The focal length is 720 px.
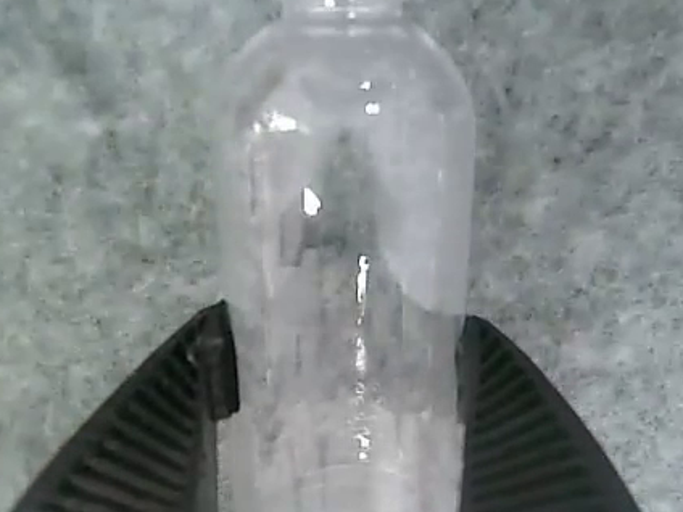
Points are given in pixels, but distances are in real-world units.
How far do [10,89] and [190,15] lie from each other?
3.4 cm

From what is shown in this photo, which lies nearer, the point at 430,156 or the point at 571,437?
the point at 571,437

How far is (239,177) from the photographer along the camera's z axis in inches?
4.85

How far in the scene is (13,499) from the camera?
0.515 ft

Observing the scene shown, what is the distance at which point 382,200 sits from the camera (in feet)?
0.39

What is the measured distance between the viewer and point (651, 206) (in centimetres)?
13.4

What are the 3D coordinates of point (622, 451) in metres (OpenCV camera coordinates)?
(0.059, 0.041, 0.152)

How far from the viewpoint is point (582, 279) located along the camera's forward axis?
0.456 feet

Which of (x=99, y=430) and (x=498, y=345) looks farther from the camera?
(x=498, y=345)

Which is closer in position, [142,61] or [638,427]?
[142,61]

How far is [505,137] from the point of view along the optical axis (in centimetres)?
12.9

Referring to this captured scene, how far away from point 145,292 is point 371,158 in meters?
0.05

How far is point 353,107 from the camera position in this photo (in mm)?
115

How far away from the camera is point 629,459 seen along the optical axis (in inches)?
6.01

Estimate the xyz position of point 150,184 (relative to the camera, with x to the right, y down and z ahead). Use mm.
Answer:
(-34, -13, 133)

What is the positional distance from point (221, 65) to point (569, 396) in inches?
3.70

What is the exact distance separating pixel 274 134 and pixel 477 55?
3.8 cm
